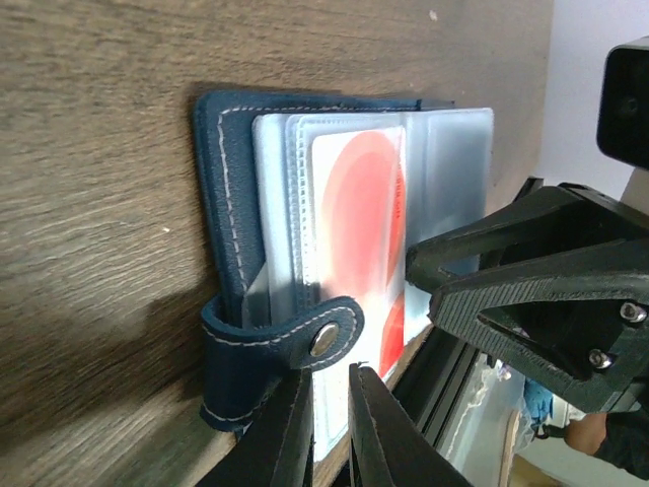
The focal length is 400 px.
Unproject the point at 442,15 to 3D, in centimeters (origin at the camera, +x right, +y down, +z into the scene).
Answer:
(5.3, -10.8, 18.3)

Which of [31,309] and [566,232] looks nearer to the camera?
[31,309]

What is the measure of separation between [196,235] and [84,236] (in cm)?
2.1

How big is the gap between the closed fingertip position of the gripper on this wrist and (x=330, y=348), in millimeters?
10

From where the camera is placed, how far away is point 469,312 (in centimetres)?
13.3

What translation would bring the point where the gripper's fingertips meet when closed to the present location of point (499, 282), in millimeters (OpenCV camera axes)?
(54, -23, 32)

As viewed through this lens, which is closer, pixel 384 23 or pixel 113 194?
pixel 113 194

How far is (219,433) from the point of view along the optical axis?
9.2 centimetres

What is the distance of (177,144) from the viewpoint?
7.4 cm

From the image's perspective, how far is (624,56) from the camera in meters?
0.142

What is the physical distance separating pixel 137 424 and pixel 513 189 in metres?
0.421

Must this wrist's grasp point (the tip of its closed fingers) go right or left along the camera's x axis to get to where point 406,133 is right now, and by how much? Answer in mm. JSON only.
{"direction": "right", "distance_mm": 25}

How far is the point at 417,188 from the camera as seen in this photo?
14.8 centimetres

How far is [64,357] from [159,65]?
0.051 meters

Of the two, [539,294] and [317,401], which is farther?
[539,294]

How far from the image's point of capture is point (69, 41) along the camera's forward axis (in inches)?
2.24

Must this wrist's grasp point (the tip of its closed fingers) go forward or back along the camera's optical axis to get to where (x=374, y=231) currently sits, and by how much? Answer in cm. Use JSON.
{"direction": "forward", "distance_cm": 2.4}

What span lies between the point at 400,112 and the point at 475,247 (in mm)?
62

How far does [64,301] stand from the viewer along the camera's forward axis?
0.198ft

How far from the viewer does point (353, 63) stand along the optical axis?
12.2cm

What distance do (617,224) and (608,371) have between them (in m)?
0.055

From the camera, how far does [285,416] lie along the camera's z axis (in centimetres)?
6.8

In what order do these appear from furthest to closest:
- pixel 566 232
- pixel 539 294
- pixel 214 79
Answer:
pixel 566 232 → pixel 539 294 → pixel 214 79

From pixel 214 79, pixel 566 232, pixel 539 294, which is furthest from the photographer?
pixel 566 232

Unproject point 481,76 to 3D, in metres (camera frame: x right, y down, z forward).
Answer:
(0.098, -0.109, 0.252)

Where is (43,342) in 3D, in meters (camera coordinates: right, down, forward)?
(-0.043, 0.014, 0.059)
